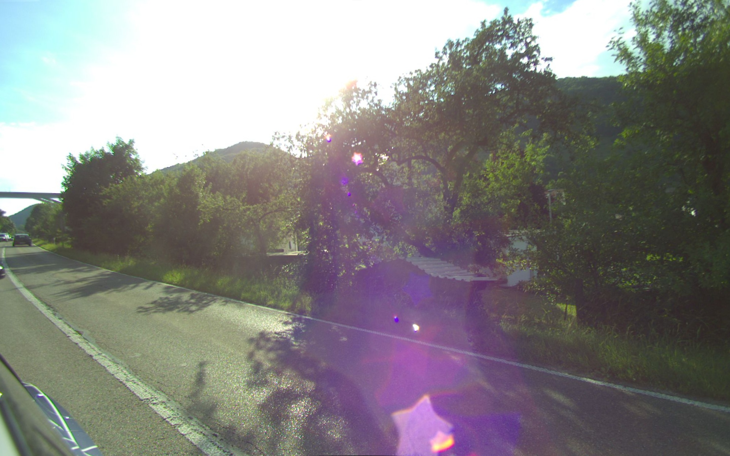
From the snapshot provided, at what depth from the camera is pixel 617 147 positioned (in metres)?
6.10

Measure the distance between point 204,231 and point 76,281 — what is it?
19.2 ft

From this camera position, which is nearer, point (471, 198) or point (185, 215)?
point (471, 198)

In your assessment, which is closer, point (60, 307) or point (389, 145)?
point (60, 307)

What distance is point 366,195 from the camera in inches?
367

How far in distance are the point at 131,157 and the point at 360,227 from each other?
2898cm

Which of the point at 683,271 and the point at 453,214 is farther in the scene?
the point at 453,214

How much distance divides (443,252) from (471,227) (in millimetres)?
1143

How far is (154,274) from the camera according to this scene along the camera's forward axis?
40.8 feet

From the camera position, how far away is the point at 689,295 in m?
5.03

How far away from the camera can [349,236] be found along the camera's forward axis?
451 inches

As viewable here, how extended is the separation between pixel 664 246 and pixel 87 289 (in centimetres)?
1254

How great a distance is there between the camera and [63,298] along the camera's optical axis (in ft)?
28.5

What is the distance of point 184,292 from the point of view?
957 cm

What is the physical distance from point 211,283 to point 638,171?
944 cm

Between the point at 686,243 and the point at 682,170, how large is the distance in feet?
3.02

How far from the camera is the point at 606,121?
5117 mm

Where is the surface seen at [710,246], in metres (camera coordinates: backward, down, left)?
(-4.88, 0.24, -4.51)

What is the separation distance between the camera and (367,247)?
11.2 meters

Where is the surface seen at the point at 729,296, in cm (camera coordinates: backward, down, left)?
(-514, 92, -501)

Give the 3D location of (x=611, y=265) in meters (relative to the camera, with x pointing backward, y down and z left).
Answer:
(-6.16, 0.62, -4.10)

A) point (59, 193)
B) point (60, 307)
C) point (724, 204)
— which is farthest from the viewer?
point (59, 193)

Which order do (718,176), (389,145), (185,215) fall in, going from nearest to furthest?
(718,176) < (389,145) < (185,215)
